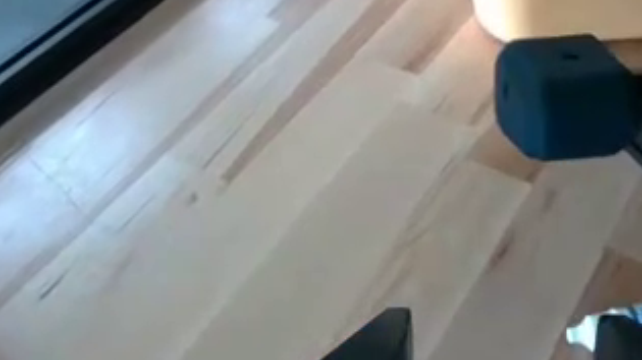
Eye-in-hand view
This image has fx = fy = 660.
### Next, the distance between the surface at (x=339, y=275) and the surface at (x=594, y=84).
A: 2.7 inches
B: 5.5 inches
B

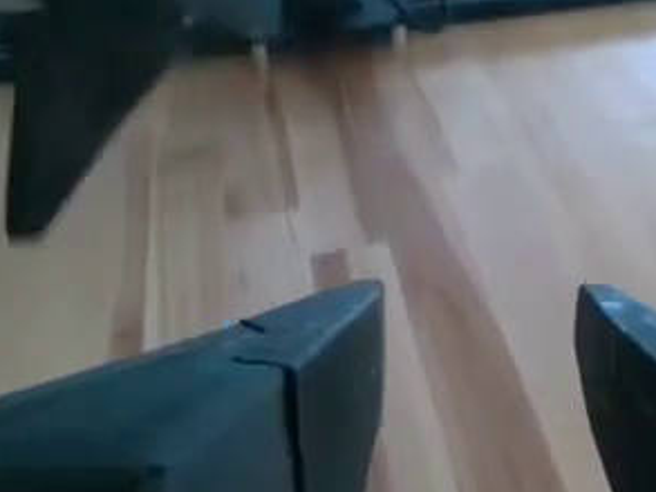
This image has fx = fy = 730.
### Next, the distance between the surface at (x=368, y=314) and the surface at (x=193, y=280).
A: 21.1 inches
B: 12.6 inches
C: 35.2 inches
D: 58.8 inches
B

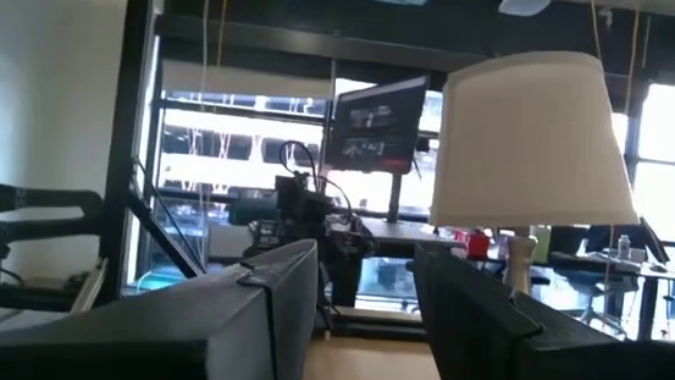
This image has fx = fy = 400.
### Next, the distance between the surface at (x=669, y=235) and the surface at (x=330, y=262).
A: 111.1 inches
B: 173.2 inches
B

